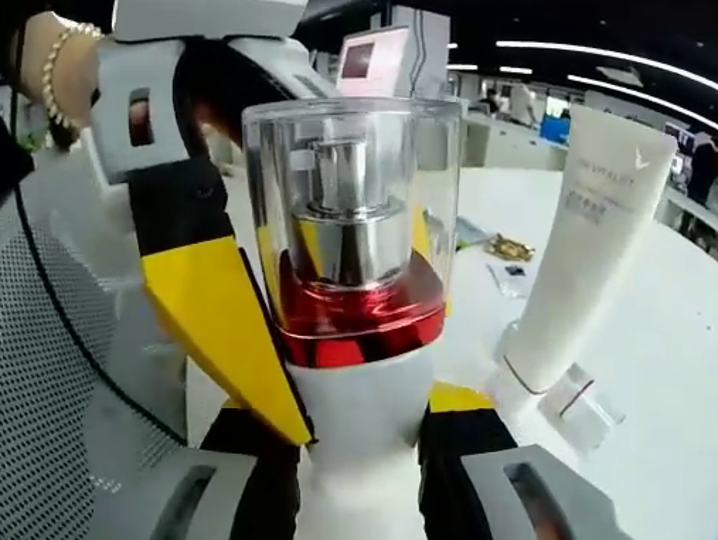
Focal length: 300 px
1. which one closer to camera, the spot at <264, 338> or the white tube?
the spot at <264, 338>
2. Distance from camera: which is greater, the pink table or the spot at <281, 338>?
not in frame
3. How far away does the spot at <167, 121> sit from the point where this was shot?
around 6.3 centimeters
